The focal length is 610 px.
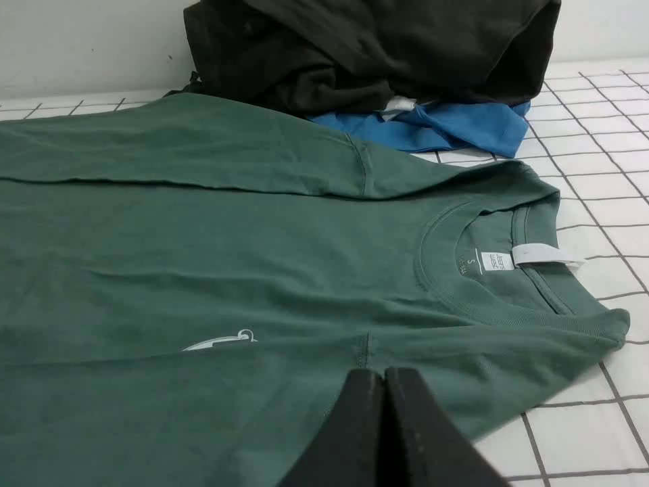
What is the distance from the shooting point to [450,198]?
48.9 cm

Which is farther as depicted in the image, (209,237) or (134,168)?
(134,168)

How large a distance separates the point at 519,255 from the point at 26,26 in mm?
605

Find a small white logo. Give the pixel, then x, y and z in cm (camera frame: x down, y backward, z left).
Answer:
(218, 340), at (5.7, -36.5, 6.2)

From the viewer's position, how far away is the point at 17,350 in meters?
0.373

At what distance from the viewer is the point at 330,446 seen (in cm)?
8.5

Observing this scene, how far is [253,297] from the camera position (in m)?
0.398

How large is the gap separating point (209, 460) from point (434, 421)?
0.738 ft

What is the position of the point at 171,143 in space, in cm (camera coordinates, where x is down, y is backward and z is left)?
(-9.3, -58.4, 14.2)

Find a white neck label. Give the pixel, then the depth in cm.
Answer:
(543,256), 41.1 cm

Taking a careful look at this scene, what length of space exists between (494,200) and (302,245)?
0.525 feet

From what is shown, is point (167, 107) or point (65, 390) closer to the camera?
point (65, 390)

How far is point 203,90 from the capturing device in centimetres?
68.5

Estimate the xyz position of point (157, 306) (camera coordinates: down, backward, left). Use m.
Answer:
(0.040, -0.399, 0.106)

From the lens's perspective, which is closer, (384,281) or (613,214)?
(384,281)

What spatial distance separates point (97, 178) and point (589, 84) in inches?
20.50

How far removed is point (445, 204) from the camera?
48.1cm

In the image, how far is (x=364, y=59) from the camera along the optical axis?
575 mm

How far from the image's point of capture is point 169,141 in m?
0.588
